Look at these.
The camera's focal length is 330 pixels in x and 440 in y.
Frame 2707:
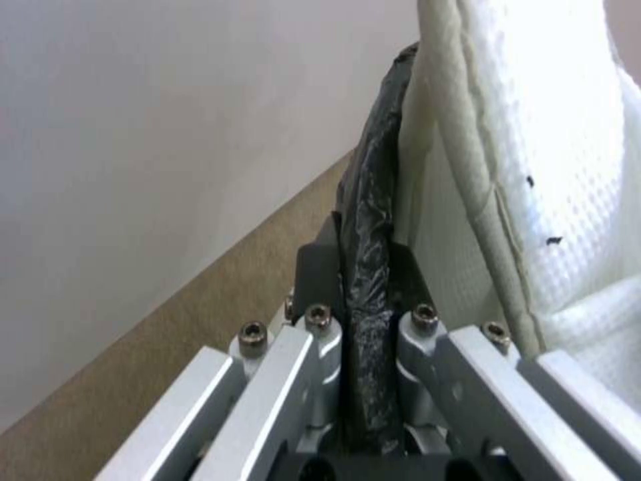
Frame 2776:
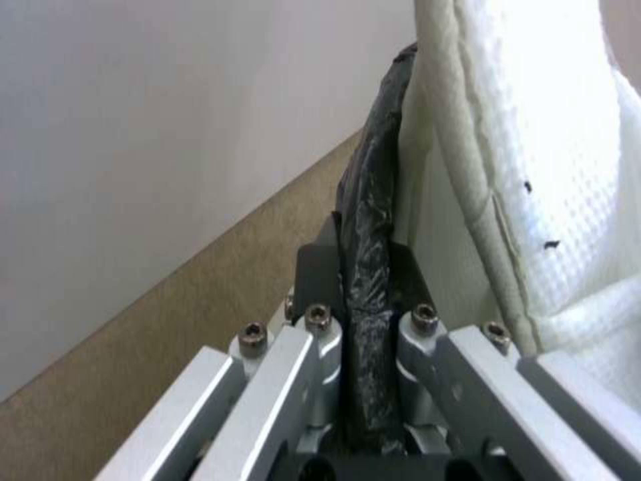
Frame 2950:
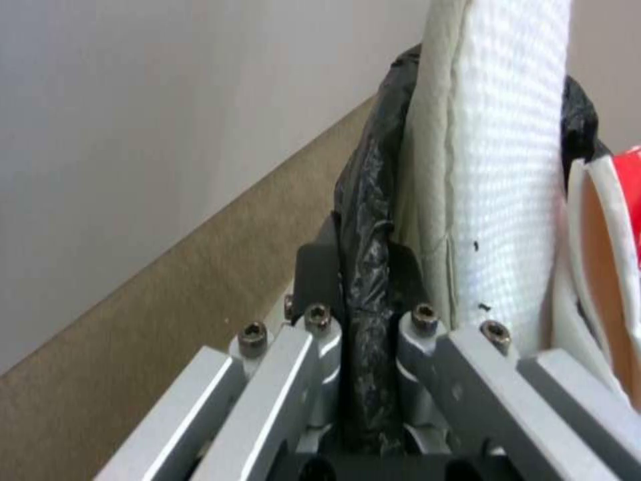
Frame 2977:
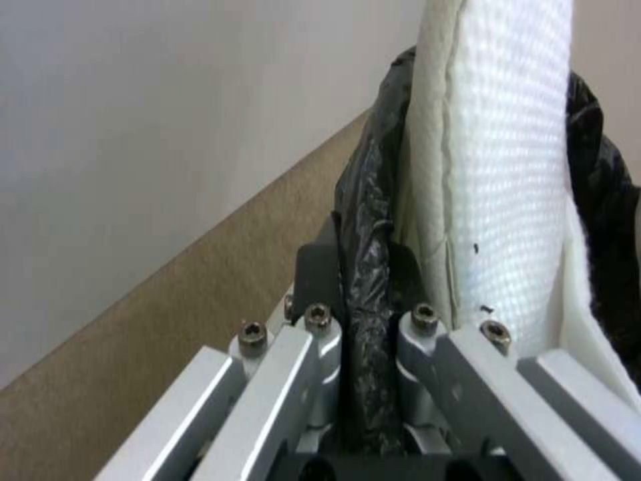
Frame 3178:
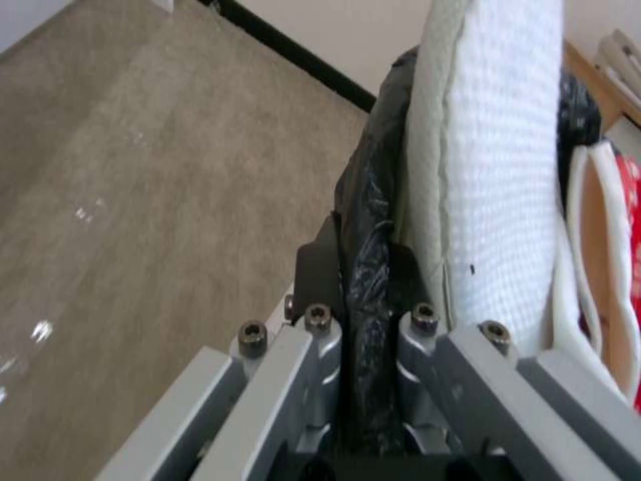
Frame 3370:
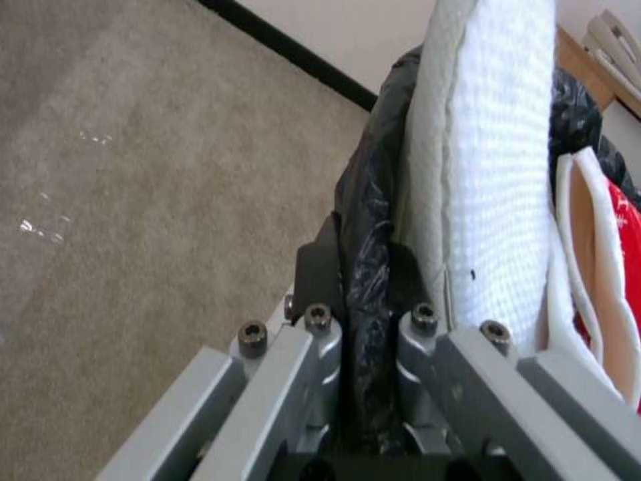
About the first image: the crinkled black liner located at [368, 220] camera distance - 11.2 cm.
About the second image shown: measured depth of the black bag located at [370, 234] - 11.1 cm.
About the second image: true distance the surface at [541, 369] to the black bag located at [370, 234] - 5.5 cm.
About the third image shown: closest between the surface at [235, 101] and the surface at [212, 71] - The surface at [212, 71].
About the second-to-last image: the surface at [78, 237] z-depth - 46.3 cm.
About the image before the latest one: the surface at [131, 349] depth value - 42.8 cm.
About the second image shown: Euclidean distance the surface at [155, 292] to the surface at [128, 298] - 3.6 cm.
